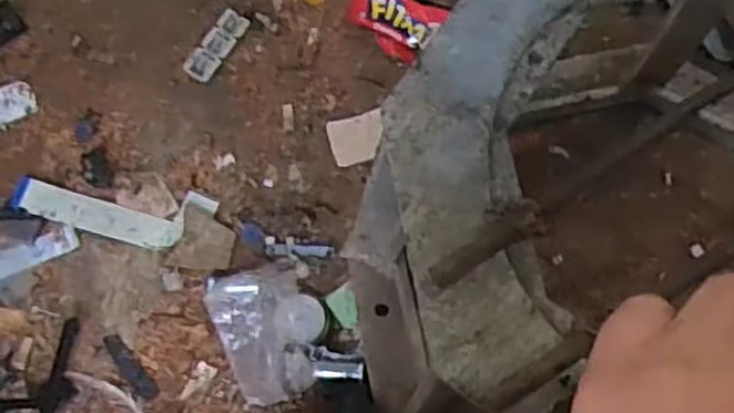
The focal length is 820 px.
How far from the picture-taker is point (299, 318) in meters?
0.814

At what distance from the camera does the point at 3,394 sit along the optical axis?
811 millimetres

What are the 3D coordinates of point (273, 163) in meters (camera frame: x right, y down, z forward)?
(-0.100, -0.046, 0.882)

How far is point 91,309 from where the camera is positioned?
83.6 centimetres

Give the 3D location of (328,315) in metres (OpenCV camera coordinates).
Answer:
(-0.038, 0.109, 0.820)

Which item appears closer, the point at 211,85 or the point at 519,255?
the point at 519,255

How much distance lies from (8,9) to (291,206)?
39.9 centimetres

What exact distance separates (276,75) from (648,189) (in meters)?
0.421

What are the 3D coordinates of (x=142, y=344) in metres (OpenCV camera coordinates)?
(-0.222, 0.138, 0.820)

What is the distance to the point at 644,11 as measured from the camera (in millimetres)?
911

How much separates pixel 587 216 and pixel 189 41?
0.480 m

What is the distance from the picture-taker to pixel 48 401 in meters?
0.804

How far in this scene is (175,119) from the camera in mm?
905

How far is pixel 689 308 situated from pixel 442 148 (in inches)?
11.08

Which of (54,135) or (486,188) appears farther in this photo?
(54,135)

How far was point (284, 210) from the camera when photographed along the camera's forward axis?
86.1 cm

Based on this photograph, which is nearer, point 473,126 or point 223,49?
point 473,126

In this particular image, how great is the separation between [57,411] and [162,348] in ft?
0.373

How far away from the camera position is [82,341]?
2.685 feet

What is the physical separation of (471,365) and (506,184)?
0.111 m

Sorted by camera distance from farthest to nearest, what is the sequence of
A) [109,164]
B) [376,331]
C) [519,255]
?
1. [109,164]
2. [376,331]
3. [519,255]

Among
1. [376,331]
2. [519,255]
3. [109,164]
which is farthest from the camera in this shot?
[109,164]

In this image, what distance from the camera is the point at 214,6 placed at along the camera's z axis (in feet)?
3.120
